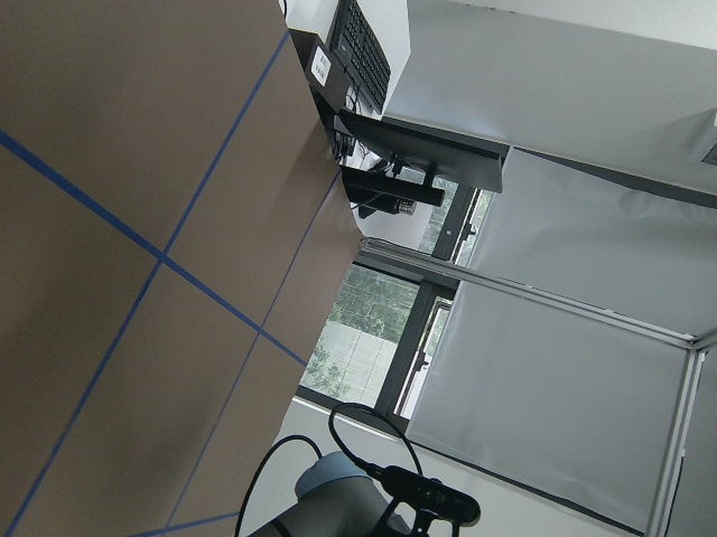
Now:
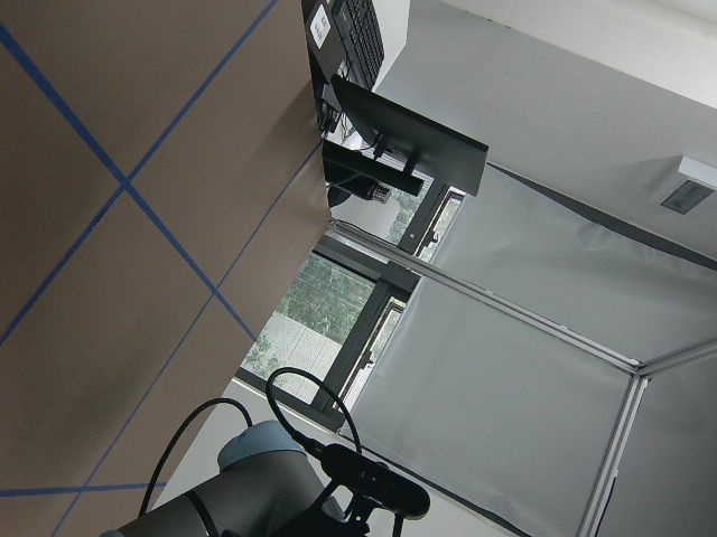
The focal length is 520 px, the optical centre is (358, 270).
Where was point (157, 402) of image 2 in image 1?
[222, 440]
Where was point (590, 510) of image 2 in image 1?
[662, 494]
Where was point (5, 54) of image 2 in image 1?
[41, 178]
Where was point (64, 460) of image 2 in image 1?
[146, 508]
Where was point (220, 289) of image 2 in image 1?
[264, 327]
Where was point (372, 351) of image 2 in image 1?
[426, 352]
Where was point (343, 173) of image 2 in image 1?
[366, 195]
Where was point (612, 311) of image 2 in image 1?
[666, 278]
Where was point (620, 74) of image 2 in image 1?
[635, 39]
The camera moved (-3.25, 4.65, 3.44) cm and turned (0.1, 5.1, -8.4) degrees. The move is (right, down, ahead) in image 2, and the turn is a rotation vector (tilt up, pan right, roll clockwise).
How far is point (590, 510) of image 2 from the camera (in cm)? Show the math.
Match in image 1: (662, 494)
Lens distortion: small
With the camera's turn undone = (662, 494) rotated by (-0.1, -5.1, 8.4) degrees = (569, 522)
Disparity in x = 569 − 590 = -21 px
Pixels from centre = 569 − 358 = 211 px
Depth = (focal length × move right − pixels from centre × move ahead) ÷ disparity = (520 × (-3.25) − 211 × 3.44) ÷ (-21) = (-1690 − 725.84) ÷ (-21) = -2415.84 ÷ (-21) = 115.0 cm
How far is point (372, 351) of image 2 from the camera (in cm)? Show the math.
Match in image 1: (426, 352)
Lens distortion: small
With the camera's turn undone = (426, 352) rotated by (-0.1, -5.1, 8.4) degrees = (367, 358)
Disparity in y = 358 − 351 = 7 px, too small to triangulate
Depth by eye ≈ 296.7 cm
